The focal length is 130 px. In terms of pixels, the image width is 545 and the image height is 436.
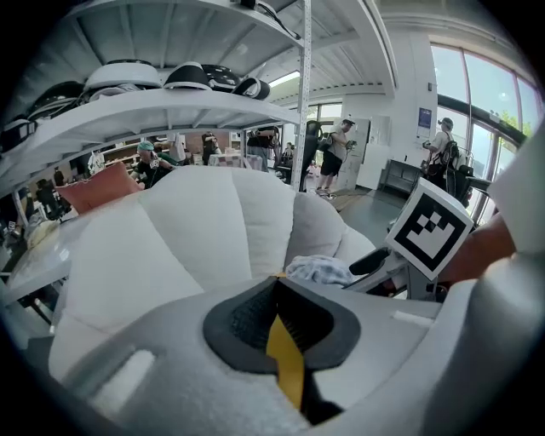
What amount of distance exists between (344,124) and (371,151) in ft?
2.748

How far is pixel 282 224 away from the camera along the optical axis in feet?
1.358

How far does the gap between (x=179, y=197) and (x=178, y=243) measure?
3.94 inches

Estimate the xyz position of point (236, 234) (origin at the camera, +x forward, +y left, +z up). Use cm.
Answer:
(32.3, 9.8, -4.8)

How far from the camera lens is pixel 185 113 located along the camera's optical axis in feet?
1.293

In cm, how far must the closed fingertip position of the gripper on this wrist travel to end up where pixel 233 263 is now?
24.4

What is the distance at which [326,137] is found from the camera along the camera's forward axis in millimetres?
2103

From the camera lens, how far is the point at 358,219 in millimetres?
1187

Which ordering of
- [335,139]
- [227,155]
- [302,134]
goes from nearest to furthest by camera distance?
[302,134]
[227,155]
[335,139]

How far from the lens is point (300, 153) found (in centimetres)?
60.1

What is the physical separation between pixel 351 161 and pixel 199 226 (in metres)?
3.327

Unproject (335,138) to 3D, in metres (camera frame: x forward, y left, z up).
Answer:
(2.031, -1.115, 1.429)

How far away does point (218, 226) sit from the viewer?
11.53 inches

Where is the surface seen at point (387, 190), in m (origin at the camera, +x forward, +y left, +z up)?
(2.315, -2.548, 0.578)

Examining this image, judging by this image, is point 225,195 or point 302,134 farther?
point 302,134

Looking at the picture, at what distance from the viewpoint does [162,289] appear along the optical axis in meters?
0.171

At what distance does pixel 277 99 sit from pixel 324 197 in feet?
13.993

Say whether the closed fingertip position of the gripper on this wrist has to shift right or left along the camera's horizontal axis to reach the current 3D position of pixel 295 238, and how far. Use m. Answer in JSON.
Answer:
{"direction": "right", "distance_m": 0.067}

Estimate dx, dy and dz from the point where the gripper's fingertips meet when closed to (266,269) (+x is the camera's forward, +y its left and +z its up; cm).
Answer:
(27.8, 3.1, -11.6)

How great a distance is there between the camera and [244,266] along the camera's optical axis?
1.124 feet

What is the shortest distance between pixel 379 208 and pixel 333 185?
1.697 metres

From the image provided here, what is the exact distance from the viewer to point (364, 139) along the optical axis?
2237 mm

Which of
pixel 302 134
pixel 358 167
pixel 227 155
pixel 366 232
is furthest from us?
pixel 358 167

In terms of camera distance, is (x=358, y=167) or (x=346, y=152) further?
(x=358, y=167)

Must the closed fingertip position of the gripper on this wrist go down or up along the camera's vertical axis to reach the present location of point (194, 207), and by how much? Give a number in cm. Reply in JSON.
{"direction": "up", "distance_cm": 7.3}

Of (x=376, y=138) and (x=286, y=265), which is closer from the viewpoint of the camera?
(x=286, y=265)

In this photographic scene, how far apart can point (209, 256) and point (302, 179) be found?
115.3 centimetres
